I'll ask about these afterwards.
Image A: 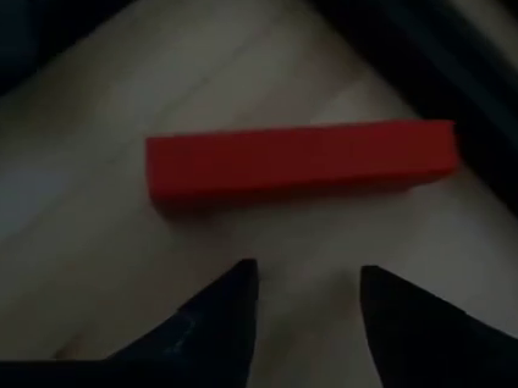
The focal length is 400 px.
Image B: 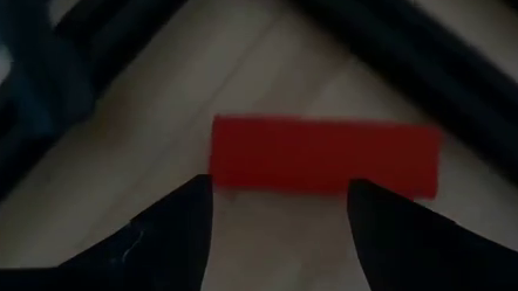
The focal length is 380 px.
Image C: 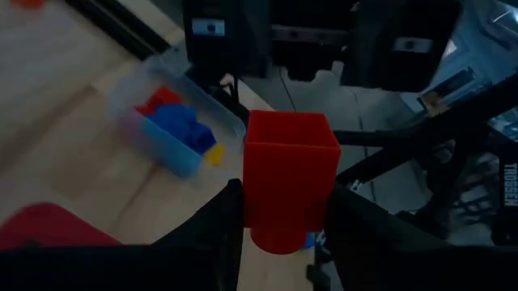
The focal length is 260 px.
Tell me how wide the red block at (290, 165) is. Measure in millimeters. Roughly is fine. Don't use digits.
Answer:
thirty-one millimetres
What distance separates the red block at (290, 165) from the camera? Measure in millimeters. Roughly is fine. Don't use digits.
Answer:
eighty-seven millimetres
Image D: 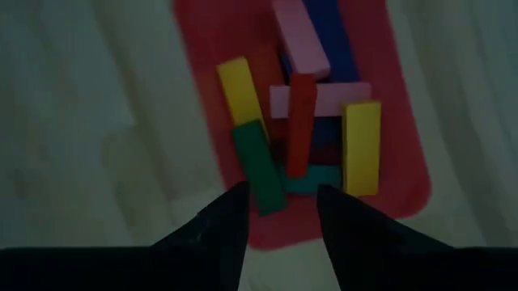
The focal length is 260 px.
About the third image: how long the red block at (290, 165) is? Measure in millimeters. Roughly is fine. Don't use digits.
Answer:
fifty-nine millimetres
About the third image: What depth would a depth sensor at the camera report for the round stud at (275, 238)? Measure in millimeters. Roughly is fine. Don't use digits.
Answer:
one hundred six millimetres
